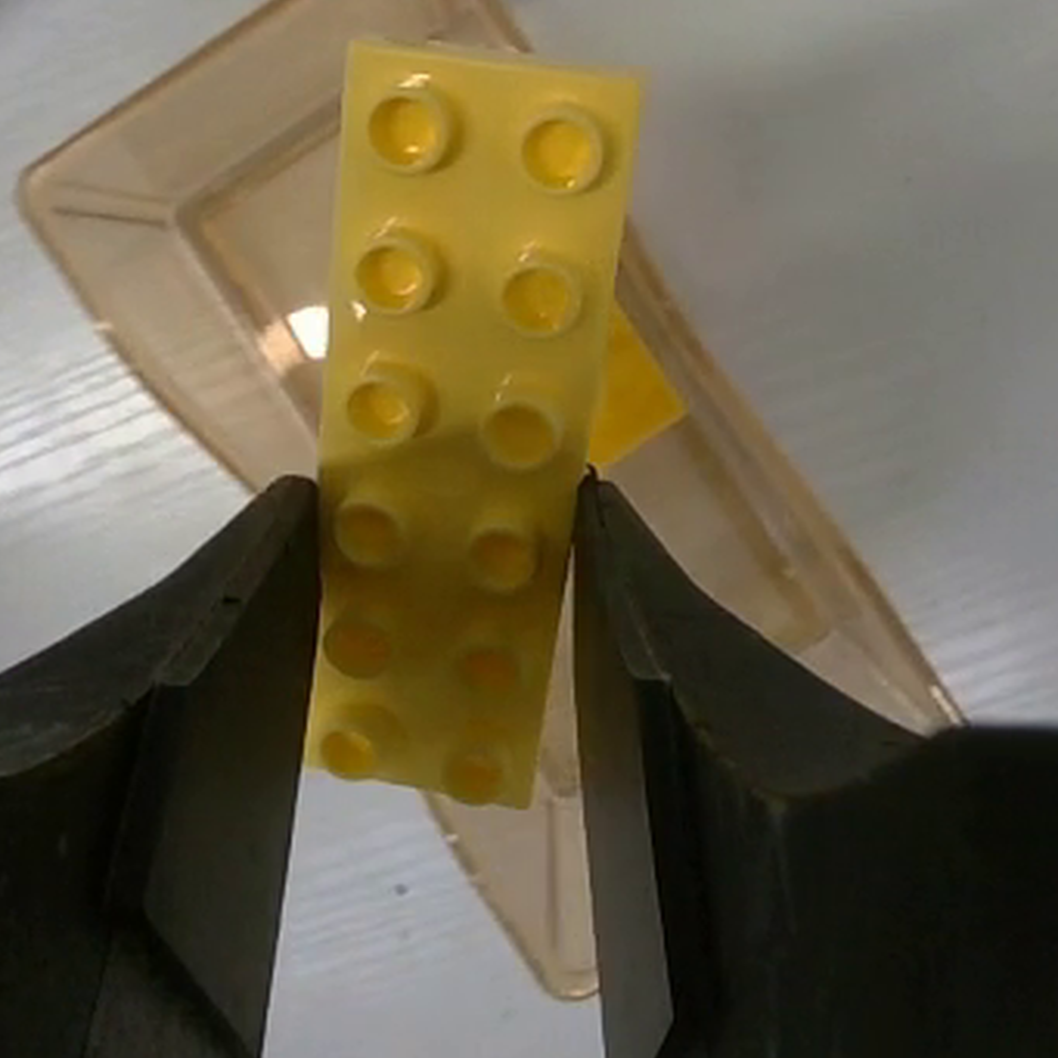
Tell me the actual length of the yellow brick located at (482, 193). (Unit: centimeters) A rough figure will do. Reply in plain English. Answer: Maybe 9 centimeters.
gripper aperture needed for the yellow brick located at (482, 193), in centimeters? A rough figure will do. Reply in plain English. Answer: That'd be about 3 centimeters.
